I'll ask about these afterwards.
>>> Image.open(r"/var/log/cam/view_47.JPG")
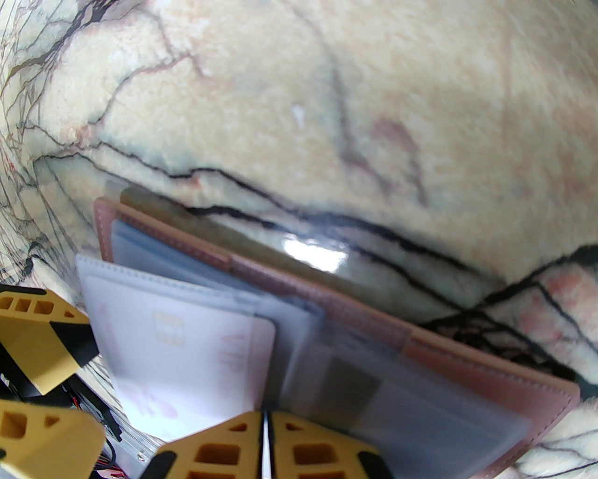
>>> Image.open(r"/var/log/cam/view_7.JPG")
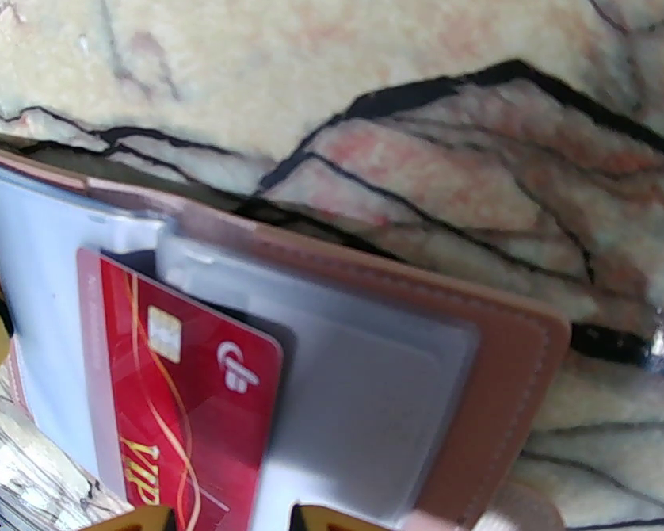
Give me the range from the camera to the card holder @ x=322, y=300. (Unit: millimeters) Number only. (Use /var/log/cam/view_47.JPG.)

65

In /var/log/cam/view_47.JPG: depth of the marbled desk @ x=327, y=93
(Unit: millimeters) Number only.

54

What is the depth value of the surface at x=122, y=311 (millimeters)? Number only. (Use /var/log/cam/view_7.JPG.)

109

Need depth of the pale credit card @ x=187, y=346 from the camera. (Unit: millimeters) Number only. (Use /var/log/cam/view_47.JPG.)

77

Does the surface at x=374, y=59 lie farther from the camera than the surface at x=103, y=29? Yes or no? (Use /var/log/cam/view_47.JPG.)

no

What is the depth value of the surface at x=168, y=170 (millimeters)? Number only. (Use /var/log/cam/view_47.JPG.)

81

